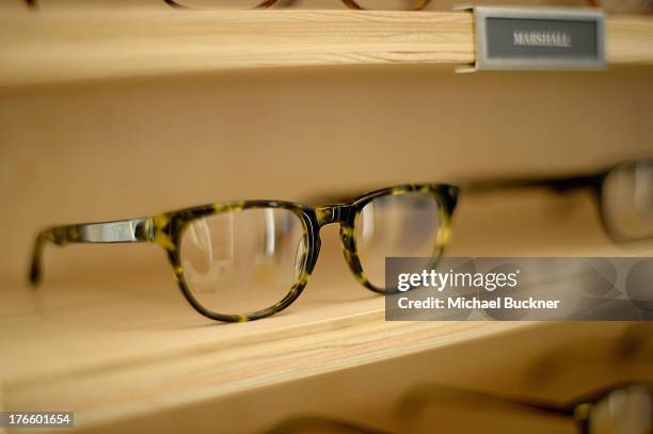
[request] Is the eyeglasses located at (273, 244) or the eyeglass temple arm located at (531, 183) the nearer one?
[reply] the eyeglasses
[request] What is the true length of the metal label holder, not its size in pixels?
[reply] approximately 5.1 centimetres
[request] Let me know the length of the tortoiseshell eyeglass frame located at (304, 212).
[reply] approximately 16.0 centimetres
[request] Whats the length of the eyeglasses located at (273, 244)
[reply] approximately 16.5 centimetres
